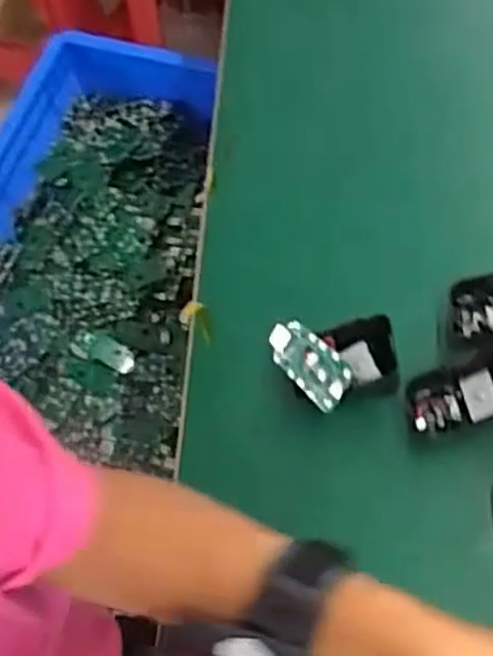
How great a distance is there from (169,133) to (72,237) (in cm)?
18.9

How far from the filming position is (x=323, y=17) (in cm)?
113.6

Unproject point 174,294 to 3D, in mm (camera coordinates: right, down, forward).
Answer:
(-83, -36, 978)

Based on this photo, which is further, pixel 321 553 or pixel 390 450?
pixel 390 450

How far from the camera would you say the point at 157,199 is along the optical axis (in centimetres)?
103.2

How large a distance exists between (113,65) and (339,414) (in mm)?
709

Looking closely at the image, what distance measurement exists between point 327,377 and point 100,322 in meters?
0.55

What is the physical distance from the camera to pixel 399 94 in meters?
1.21

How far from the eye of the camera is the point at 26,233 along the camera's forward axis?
999 millimetres

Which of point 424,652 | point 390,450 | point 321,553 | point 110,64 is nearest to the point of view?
point 424,652

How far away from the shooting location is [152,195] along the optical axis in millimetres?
1038

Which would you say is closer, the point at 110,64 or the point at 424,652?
the point at 424,652

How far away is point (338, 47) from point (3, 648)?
96.7cm

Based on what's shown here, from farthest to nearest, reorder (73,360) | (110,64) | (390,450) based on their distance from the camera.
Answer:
(110,64), (73,360), (390,450)

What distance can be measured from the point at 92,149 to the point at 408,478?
2.331ft

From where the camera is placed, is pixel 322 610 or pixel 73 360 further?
pixel 73 360

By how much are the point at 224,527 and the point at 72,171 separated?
29.47 inches

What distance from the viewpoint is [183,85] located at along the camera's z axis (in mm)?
1032

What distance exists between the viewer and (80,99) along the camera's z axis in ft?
3.54

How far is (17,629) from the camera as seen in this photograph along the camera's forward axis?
42.7cm

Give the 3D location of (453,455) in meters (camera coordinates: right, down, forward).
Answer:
(0.127, 0.078, 0.469)

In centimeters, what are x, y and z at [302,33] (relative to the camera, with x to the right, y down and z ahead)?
(8.4, -40.7, 116.8)

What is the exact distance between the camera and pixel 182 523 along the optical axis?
0.37 m
